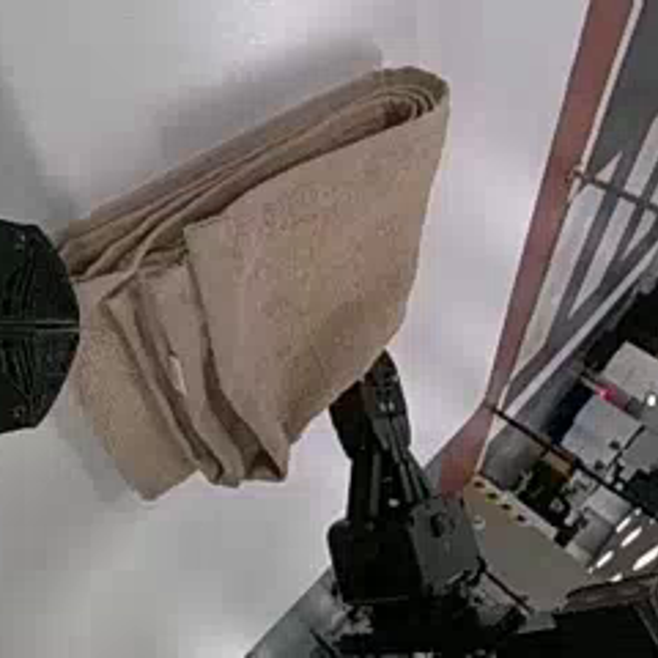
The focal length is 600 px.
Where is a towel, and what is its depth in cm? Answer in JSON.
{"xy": [242, 267], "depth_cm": 25.3}
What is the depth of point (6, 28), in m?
0.17
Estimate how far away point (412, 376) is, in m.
0.61
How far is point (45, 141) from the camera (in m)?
0.20
